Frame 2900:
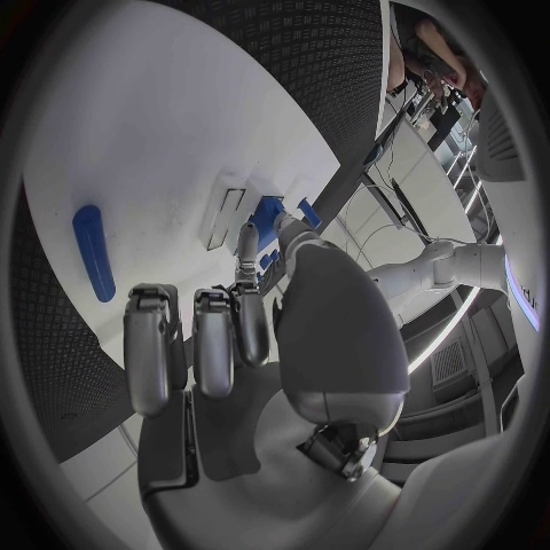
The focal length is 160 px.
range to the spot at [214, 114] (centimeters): 6.1
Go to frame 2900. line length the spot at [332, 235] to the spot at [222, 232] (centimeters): 190.2
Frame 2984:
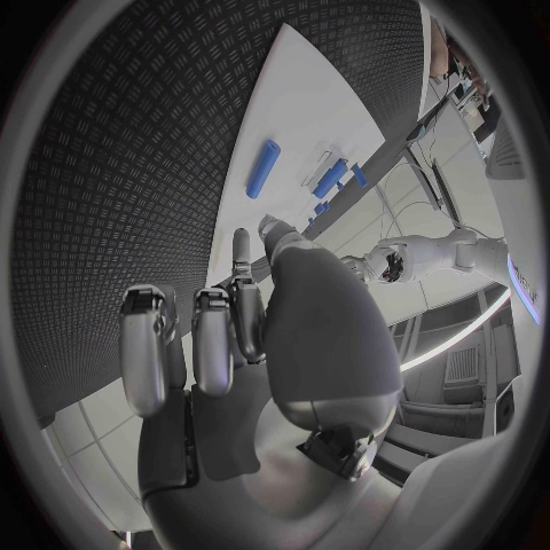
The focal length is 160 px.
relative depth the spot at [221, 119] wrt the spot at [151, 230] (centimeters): -3.2
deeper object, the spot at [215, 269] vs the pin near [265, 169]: spot at [215, 269]
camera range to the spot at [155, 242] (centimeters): 12.3
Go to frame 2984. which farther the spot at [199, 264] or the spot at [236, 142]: spot at [199, 264]
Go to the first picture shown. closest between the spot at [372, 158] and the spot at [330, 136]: spot at [330, 136]
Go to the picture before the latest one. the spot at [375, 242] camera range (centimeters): 151.1
